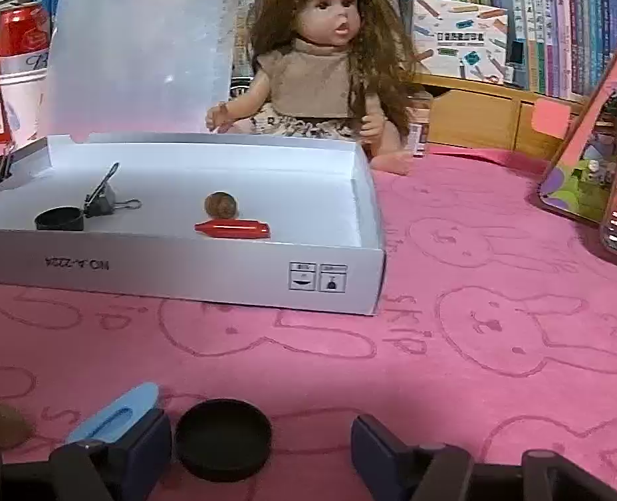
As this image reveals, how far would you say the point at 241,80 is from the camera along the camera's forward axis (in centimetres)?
53.5

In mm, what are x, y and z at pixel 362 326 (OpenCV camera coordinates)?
(26, 36, 233)

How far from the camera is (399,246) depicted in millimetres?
319

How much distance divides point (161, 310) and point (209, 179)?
19.3cm

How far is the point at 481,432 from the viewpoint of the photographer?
0.17 m

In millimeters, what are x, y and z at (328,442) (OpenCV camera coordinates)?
(8, 67, 166)

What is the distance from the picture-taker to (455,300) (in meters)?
0.26

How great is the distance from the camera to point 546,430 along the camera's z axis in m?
0.17

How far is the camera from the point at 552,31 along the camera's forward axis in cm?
52.5

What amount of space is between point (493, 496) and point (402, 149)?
1.568ft

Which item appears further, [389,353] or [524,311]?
[524,311]

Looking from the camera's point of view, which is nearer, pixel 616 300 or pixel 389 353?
pixel 389 353

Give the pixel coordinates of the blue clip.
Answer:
[115, 418]

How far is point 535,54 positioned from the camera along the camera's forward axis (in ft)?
1.75

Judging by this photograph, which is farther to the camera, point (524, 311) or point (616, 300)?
point (616, 300)

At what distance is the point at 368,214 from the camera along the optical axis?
301 millimetres

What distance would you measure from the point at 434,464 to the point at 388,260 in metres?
0.22

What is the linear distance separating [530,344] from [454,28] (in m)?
0.43
